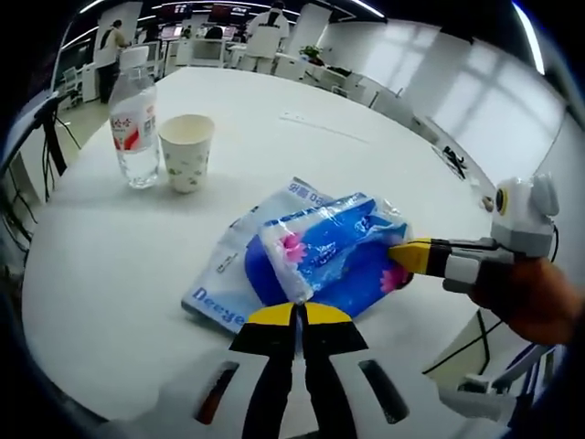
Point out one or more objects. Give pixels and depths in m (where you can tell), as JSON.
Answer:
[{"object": "white table", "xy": [110, 273]}, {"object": "blue tissue packets", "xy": [306, 256], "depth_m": 0.142}, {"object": "paper cup", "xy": [186, 150], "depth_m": 0.161}, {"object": "water bottle", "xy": [132, 123]}]

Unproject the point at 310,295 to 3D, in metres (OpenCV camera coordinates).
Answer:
(0.007, 0.048, 0.114)

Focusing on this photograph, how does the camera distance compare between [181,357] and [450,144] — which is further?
[450,144]

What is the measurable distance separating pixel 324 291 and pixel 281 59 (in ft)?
10.370

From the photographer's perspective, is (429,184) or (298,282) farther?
(429,184)

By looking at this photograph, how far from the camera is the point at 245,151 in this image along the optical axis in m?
0.307

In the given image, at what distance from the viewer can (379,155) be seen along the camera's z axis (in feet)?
1.676

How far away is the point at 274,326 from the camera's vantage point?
0.079m

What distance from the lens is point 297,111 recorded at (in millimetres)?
511

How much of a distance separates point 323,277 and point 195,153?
0.559 feet

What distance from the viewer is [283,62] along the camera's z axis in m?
2.211

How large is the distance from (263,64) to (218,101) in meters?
2.483

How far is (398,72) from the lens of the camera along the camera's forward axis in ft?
7.783

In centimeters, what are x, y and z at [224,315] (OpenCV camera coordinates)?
(-5.9, 7.7, 13.1)

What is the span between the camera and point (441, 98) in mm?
1789

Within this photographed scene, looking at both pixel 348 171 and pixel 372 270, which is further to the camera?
pixel 348 171

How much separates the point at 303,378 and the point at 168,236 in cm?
19.8

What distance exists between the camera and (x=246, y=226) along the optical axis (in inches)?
8.00
